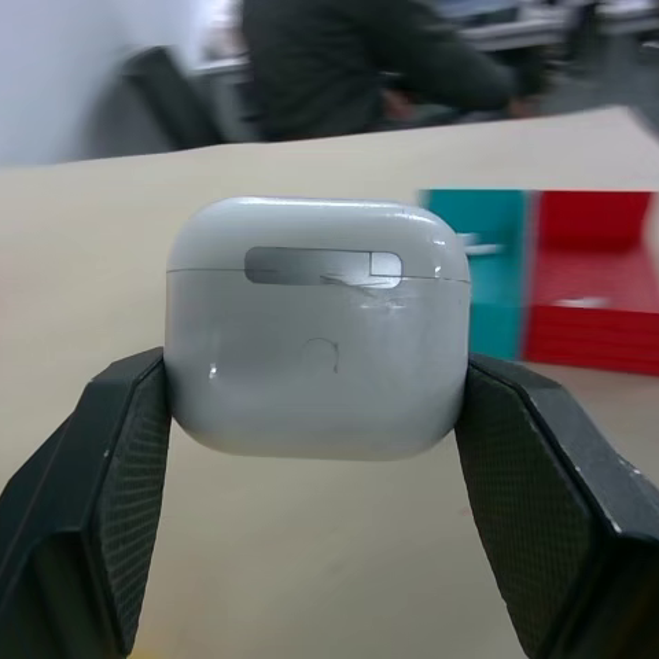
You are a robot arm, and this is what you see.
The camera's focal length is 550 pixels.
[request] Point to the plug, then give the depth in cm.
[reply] This image doesn't seem to have a plug in it.
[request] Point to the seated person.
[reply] (372, 56)
